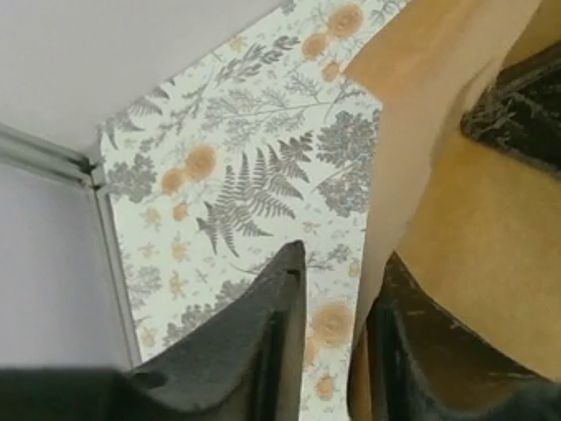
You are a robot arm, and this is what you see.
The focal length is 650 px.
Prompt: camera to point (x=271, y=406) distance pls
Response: 0.068 meters

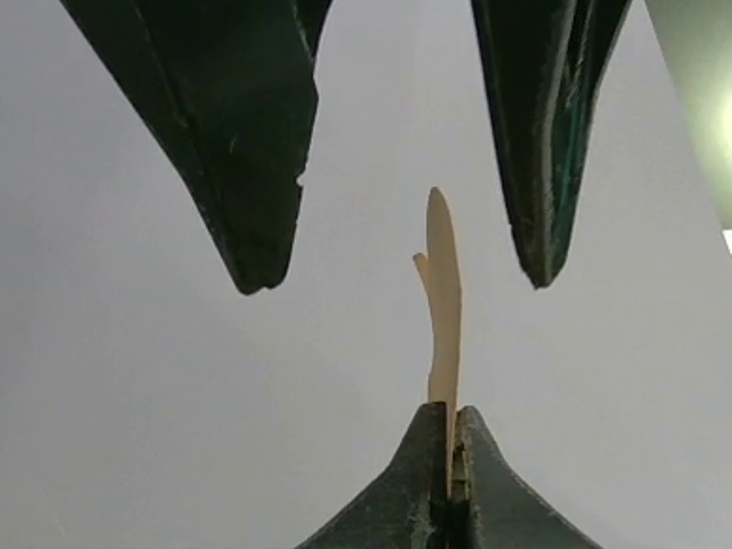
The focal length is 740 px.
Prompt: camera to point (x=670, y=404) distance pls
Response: 0.743 meters

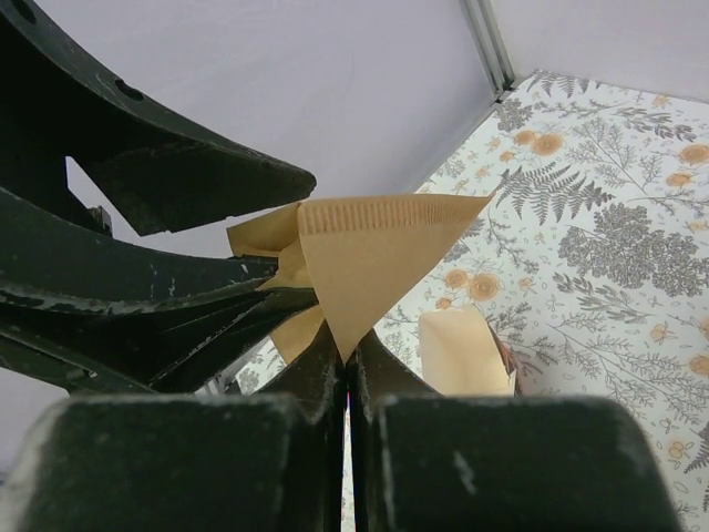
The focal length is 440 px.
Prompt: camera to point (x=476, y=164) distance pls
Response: 0.671 meters

